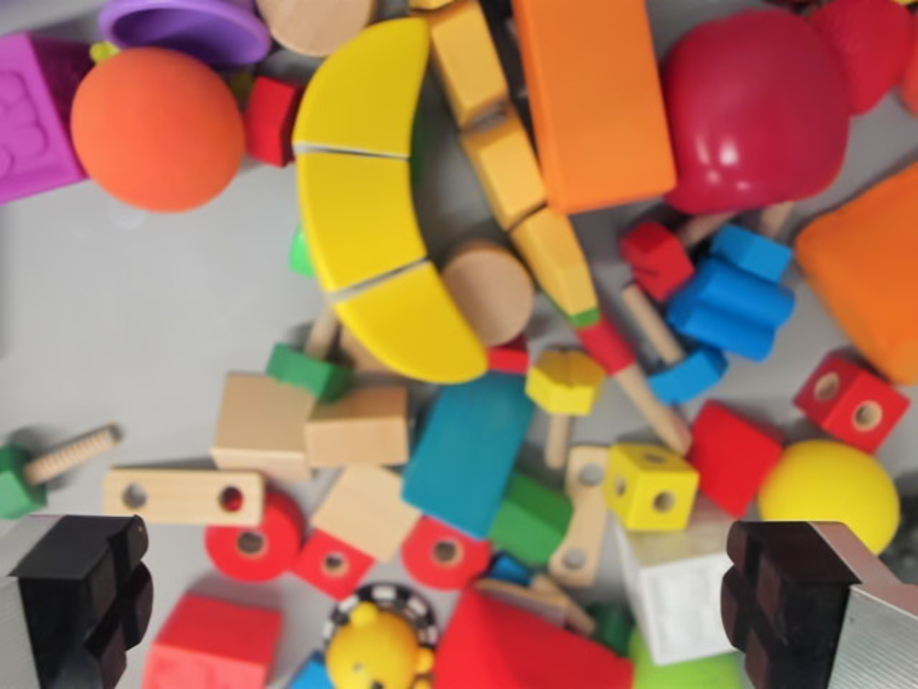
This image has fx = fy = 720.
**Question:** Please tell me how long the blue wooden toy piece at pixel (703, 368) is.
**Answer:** approx. 3.5 centimetres

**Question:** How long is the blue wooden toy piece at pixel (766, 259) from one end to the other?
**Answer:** approx. 3.3 centimetres

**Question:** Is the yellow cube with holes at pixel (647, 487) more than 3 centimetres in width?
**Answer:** yes

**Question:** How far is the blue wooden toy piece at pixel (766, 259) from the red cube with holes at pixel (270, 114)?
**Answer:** approx. 21.8 centimetres

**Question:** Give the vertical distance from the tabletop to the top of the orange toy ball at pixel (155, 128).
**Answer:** approx. 7.3 centimetres

